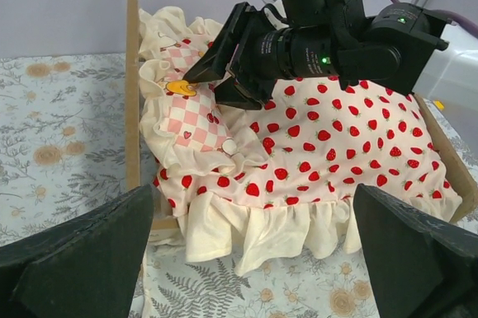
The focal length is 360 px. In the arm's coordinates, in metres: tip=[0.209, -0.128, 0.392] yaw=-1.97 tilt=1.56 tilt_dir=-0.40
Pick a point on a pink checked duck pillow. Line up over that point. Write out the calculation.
Pink checked duck pillow: at (329, 140)
Where the gripper would land: below the image
Error right in the image ≈ 0.156 m
Error up in the image ≈ 0.243 m
Image right, in the arm's axes = (cos(yaw), sin(yaw)) = (cos(-1.97), sin(-1.97)) = (-0.389, -0.921)
Image up, in the arm's axes = (-sin(yaw), cos(yaw)) = (0.921, -0.389)
Move = error right × image right + error up × image up = 0.156 × (-0.389, -0.921) + 0.243 × (0.921, -0.389) = (0.163, -0.238) m
Target = tip + move = (0.209, -0.128) + (0.163, -0.238) = (0.372, -0.366) m
Distance to move = √(0.163² + (-0.238)²) = 0.288 m
Already lined up (within 0.02 m)? 0.288 ≥ 0.02, so no
